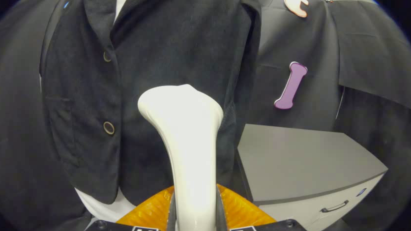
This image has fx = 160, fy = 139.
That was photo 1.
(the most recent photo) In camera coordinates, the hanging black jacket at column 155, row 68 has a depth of 0.196 metres.
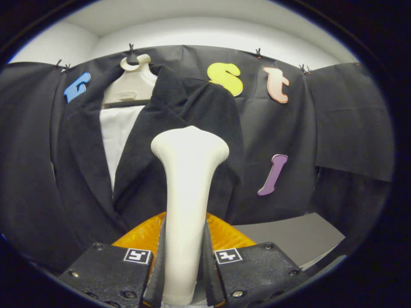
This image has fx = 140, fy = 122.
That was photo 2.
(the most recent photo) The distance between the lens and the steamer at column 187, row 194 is 0.116 metres.
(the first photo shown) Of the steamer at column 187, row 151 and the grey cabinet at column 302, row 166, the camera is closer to the steamer.
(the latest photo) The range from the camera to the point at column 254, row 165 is 0.698 metres.
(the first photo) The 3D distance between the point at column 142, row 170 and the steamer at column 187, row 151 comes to 0.147 metres.
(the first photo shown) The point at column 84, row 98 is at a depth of 0.184 metres.
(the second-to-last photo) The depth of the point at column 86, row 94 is 0.183 metres.
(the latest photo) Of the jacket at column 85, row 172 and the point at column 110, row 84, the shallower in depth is the jacket at column 85, row 172.
